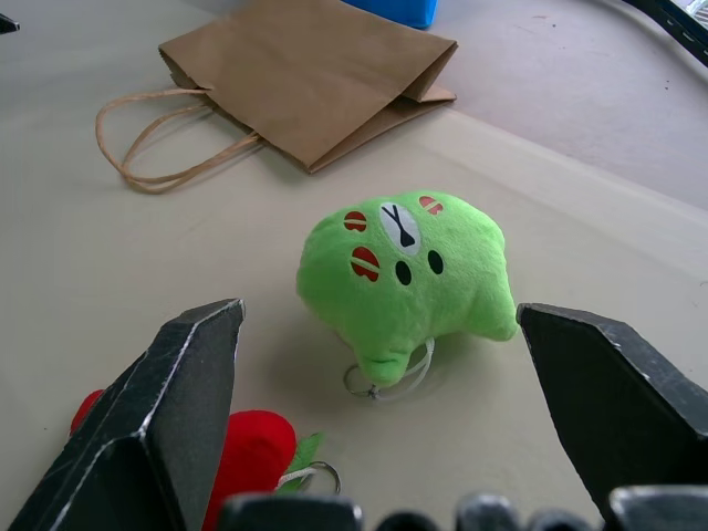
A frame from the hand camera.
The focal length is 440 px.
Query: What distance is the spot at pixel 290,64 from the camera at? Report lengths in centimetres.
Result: 35.4 centimetres
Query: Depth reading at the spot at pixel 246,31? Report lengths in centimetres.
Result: 38.3 centimetres
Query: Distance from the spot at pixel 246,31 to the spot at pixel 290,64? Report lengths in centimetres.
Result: 6.8 centimetres
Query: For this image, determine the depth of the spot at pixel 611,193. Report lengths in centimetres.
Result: 26.1 centimetres
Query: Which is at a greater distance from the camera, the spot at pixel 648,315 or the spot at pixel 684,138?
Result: the spot at pixel 684,138
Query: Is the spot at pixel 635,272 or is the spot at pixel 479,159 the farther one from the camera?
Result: the spot at pixel 479,159
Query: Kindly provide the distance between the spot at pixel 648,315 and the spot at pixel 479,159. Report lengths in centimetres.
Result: 13.6 centimetres
